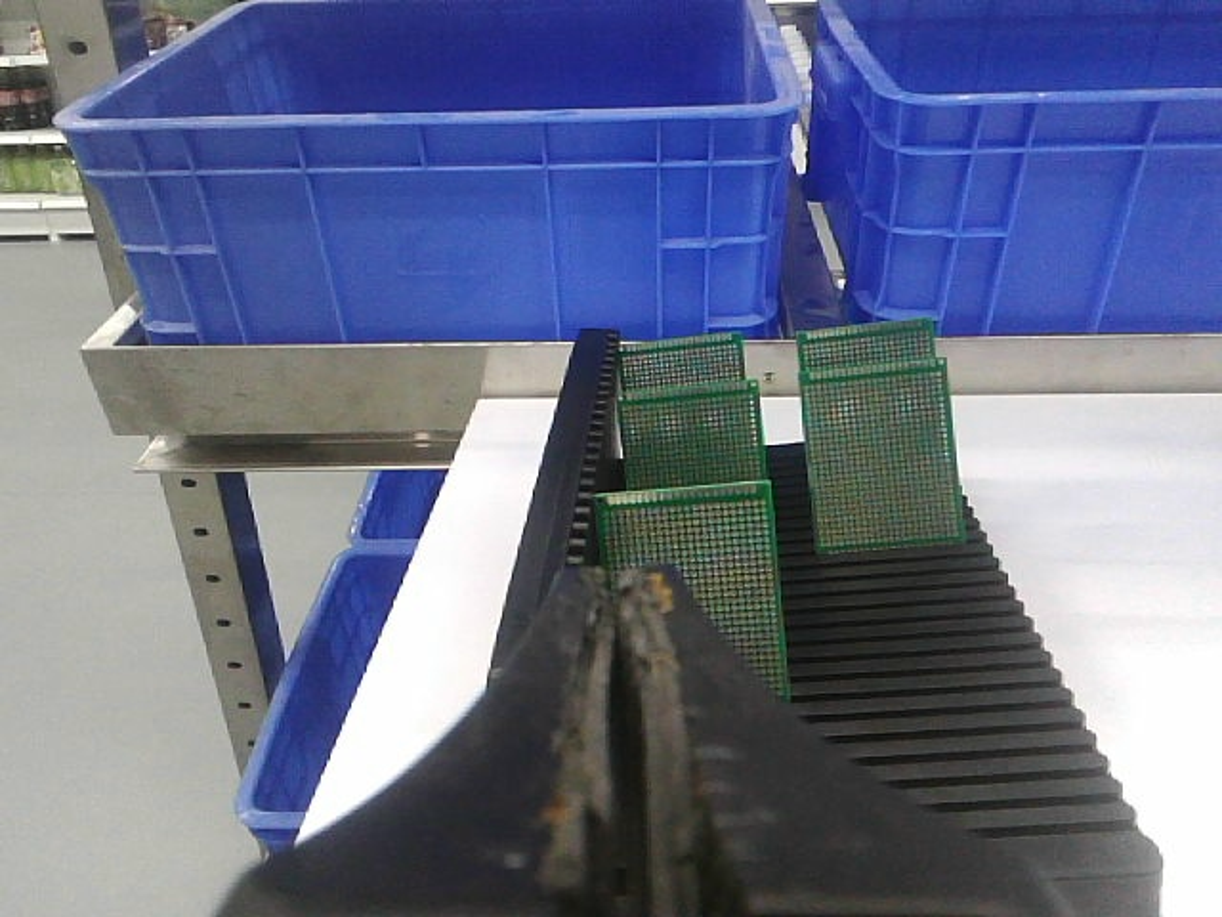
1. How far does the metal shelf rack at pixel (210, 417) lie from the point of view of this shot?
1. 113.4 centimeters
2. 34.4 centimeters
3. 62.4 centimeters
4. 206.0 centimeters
3
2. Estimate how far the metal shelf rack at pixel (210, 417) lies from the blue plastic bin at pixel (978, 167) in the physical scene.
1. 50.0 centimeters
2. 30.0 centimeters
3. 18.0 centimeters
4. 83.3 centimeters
1
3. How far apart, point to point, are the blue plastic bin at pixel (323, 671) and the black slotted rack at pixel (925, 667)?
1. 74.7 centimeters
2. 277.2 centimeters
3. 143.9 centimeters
1
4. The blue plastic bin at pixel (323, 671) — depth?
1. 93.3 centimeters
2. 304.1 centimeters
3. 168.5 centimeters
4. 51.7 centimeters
1
